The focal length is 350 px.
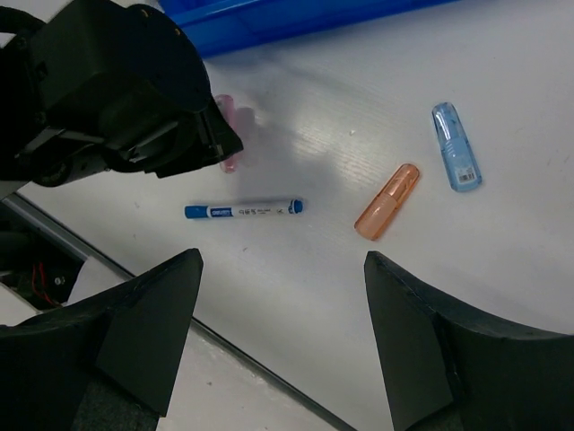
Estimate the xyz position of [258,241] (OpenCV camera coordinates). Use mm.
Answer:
(-41, 32, 403)

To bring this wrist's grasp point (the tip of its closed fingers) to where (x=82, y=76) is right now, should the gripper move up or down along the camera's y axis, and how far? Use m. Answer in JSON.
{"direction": "up", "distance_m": 0.076}

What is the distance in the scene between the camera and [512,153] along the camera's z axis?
322 millimetres

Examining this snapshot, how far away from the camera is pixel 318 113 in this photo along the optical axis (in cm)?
37.9

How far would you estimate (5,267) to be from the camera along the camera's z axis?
471 mm

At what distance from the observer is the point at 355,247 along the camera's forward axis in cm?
36.9

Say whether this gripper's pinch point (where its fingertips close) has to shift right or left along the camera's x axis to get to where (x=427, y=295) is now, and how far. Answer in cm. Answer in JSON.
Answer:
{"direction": "right", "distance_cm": 4.1}

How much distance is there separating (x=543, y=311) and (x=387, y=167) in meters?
0.193

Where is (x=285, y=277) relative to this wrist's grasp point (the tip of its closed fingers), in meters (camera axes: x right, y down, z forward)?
(-0.005, 0.053, 0.245)

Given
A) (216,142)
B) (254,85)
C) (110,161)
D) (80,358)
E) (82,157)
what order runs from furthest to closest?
(254,85) → (216,142) → (110,161) → (82,157) → (80,358)

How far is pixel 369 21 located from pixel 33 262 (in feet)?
1.787

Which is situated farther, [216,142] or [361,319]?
[361,319]

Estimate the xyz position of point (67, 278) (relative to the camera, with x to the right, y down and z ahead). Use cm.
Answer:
(-31.6, 9.1, 48.4)

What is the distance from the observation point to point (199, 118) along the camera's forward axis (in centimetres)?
28.4

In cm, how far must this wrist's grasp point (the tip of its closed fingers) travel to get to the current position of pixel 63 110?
12.2

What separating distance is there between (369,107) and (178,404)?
16.56 inches

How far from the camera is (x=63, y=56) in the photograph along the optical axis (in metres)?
0.150

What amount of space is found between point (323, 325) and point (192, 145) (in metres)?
0.231

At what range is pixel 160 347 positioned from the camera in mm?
108

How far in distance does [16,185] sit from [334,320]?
0.301 metres

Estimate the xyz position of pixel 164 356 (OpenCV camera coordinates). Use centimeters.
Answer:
(-4.1, 4.5, 11.0)

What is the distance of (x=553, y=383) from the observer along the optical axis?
4.6 cm

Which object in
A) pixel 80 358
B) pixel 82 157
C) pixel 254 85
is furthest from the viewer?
pixel 254 85

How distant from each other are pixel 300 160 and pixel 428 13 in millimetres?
192

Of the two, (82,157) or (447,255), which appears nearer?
(82,157)

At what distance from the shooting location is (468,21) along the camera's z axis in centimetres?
33.2

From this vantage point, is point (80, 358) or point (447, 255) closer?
point (80, 358)
